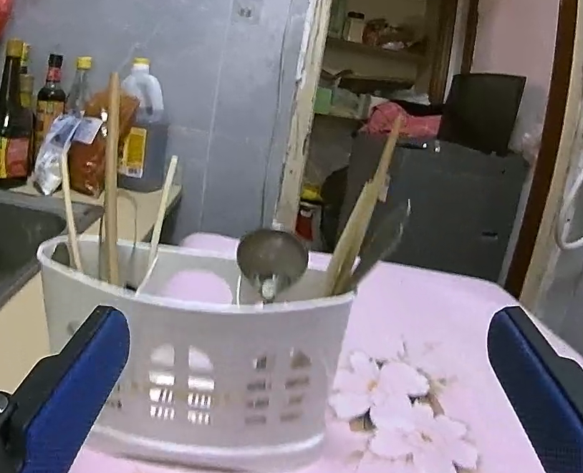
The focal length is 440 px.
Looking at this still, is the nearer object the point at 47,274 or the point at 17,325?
the point at 47,274

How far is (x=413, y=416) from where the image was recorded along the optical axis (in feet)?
1.085

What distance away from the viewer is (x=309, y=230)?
1.955m

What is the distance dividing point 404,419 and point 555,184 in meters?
0.966

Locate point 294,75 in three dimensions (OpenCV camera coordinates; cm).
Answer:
(0.6, -33.0, 86.3)

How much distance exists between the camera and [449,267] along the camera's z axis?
1.451 m

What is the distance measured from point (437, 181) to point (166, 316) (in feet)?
4.157

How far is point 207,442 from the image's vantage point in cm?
24.6

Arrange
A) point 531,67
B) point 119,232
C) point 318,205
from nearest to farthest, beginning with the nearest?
point 119,232 → point 531,67 → point 318,205

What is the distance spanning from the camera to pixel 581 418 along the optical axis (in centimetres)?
6.4

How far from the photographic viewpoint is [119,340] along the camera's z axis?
0.361ft

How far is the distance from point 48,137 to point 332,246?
141.3cm

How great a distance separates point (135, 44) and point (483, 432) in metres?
0.886

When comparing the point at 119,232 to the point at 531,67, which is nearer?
the point at 119,232

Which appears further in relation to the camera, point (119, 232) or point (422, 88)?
point (422, 88)

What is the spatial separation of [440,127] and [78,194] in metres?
1.535

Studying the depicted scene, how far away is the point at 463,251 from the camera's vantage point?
1.439 meters

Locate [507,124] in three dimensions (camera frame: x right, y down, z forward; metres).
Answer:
(0.752, -0.376, 1.362)

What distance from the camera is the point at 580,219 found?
1.002 meters

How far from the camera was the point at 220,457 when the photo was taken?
0.815 feet

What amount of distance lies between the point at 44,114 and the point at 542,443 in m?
0.932

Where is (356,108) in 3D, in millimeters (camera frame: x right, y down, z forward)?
(320, -630, 2093)

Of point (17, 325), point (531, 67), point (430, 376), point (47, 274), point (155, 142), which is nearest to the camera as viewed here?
point (47, 274)
